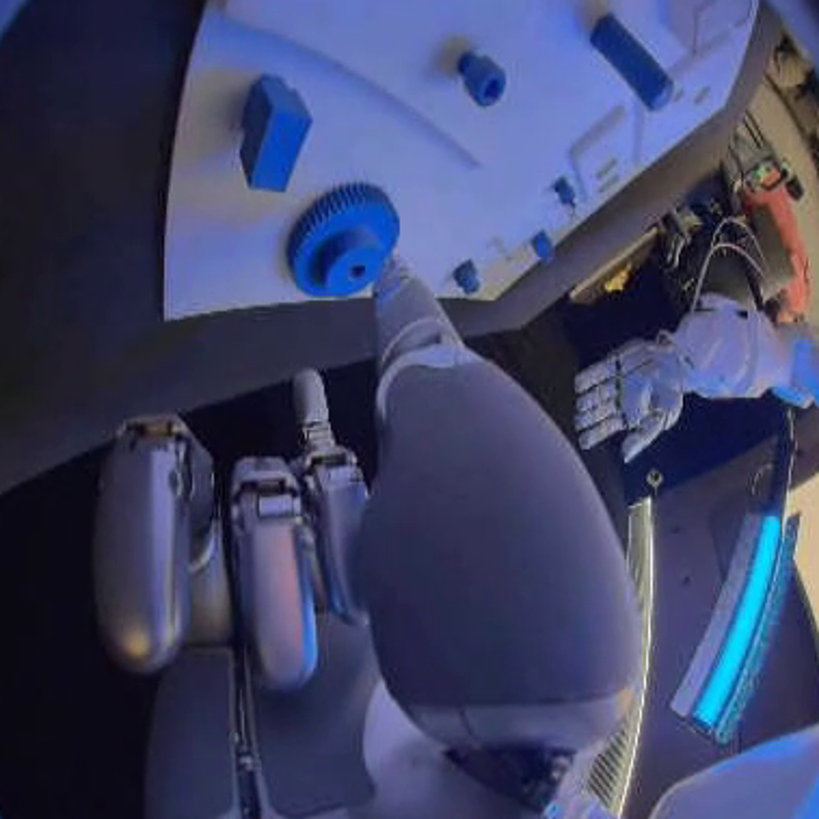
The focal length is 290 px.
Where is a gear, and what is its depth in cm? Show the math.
Location: (342, 240)
Edges: (299, 288), (387, 199)
Size in pixels = sqrt((387 - 299)**2 + (288 - 199)**2) = 125 px
True size ~ 5.7 cm
Depth = focal length * true size / size in pixels = 290 * 5.7 / 125 = 13.2 cm
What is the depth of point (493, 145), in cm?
12.2
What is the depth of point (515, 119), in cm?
10.9
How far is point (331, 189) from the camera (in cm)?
11.1
